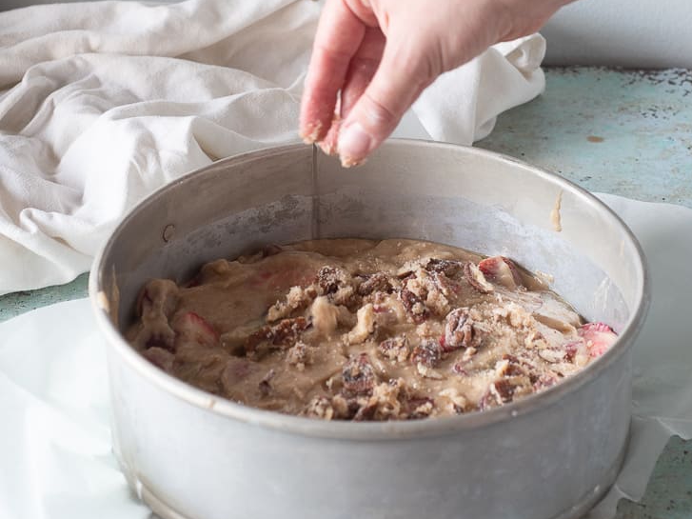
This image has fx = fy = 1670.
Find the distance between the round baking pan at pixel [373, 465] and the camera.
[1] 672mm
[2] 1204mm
[1] 672mm
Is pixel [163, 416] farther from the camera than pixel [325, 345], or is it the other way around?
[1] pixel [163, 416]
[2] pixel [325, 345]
[2] pixel [325, 345]
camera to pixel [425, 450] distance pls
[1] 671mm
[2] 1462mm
[1] 671mm
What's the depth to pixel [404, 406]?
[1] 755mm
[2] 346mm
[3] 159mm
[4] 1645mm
[1] 755mm
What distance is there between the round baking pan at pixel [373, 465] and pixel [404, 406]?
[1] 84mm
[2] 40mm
[1] 84mm
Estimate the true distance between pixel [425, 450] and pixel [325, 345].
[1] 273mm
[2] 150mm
[2] 150mm
